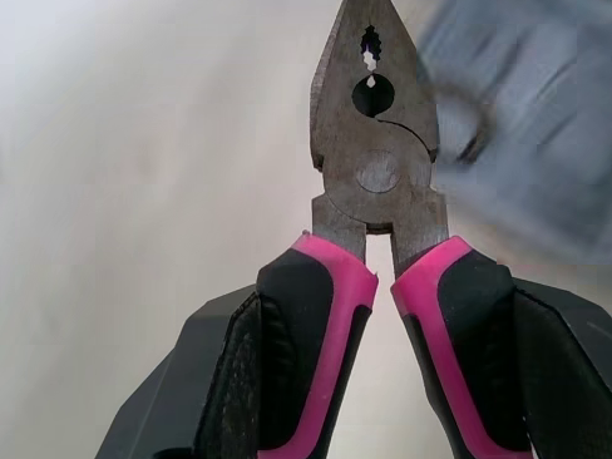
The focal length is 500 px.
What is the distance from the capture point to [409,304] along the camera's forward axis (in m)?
0.09

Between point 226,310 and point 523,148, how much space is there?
0.15m

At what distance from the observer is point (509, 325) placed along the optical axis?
0.268 ft

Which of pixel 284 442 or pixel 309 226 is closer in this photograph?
pixel 284 442

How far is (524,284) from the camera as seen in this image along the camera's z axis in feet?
0.29

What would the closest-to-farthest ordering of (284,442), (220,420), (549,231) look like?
(220,420), (284,442), (549,231)

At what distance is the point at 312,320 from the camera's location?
83 mm

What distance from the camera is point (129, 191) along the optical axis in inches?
8.18

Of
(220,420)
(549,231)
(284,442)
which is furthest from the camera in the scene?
(549,231)

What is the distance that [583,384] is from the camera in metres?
0.06

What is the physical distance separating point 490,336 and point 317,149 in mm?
52

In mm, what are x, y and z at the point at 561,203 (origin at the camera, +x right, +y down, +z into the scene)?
(99, -10, 185)

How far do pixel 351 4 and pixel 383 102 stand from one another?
2.3cm

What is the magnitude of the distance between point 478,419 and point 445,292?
0.02 meters

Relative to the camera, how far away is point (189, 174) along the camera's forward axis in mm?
207

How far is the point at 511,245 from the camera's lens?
0.18 m

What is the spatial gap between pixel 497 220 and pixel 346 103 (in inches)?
4.10

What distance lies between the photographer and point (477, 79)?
0.20 meters

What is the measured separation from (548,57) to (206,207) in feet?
0.50

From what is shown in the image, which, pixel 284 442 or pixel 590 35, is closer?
pixel 284 442

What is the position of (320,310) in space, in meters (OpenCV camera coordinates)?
(0.003, 0.014, 0.083)

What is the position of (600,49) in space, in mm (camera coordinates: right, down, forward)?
(123, -75, 199)

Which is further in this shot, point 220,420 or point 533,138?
point 533,138
